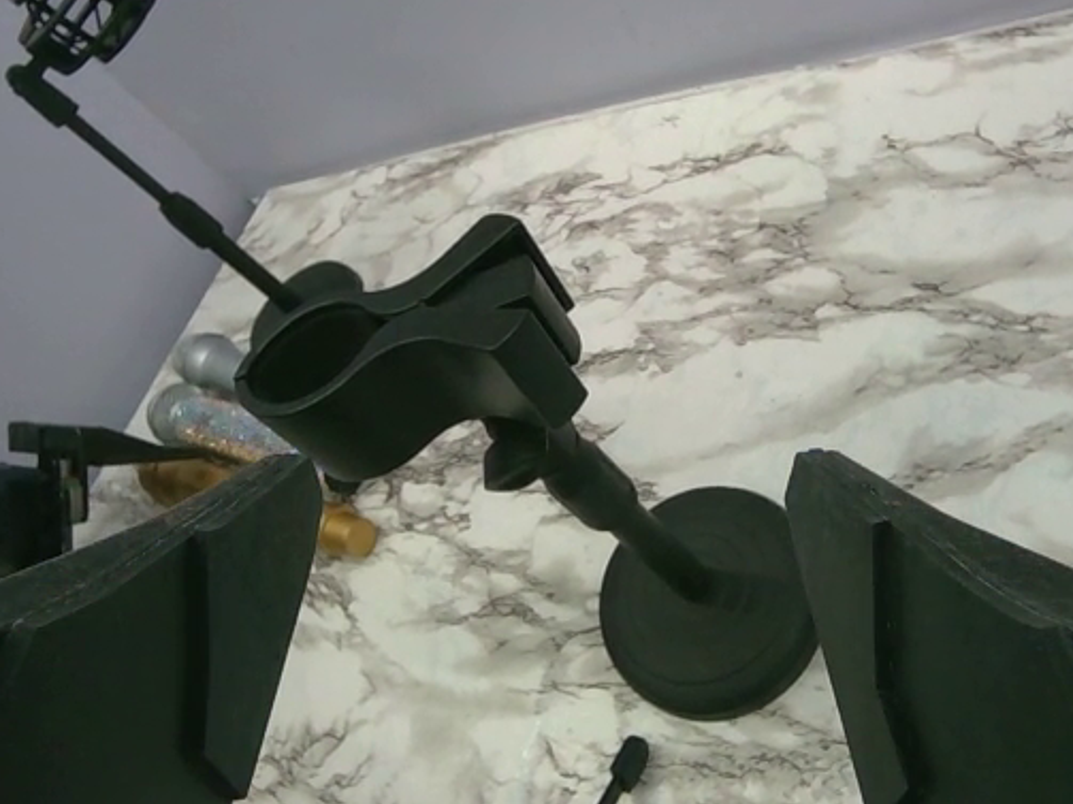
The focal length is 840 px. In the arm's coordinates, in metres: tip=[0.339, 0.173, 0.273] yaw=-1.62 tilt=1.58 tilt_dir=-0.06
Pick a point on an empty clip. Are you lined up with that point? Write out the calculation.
Empty clip: at (410, 361)
Spot straight below the gripper: (876, 796)
Error right in the image: about -0.058 m
Error up in the image: about 0.068 m
Image right, in the arm's axes = (cos(yaw), sin(yaw)) = (cos(-1.62), sin(-1.62)) = (-0.049, -0.999)
Image up, in the arm's axes = (-sin(yaw), cos(yaw)) = (0.999, -0.049)
Move = error right * image right + error up * image up = -0.058 * (-0.049, -0.999) + 0.068 * (0.999, -0.049) = (0.071, 0.055) m
Goal = tip + move = (0.339, 0.173) + (0.071, 0.055) = (0.410, 0.228) m
Distance to move = sqrt(0.071^2 + 0.055^2) = 0.090 m
Lined up (within 0.02 m)? 0.090 >= 0.02, so no
